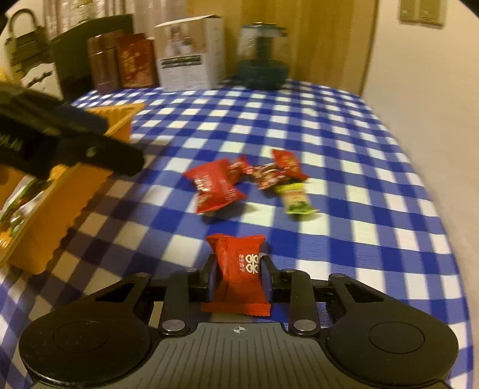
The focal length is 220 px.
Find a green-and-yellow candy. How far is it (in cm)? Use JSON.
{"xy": [295, 197], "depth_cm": 21.4}
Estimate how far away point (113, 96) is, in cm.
49.8
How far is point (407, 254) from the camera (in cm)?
17.4
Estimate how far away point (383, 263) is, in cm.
17.1
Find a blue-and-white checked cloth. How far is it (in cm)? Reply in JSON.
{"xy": [344, 126], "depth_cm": 35.9}
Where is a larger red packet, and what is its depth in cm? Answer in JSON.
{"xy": [214, 185], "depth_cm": 20.5}
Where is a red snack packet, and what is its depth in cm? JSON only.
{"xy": [239, 269], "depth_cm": 12.8}
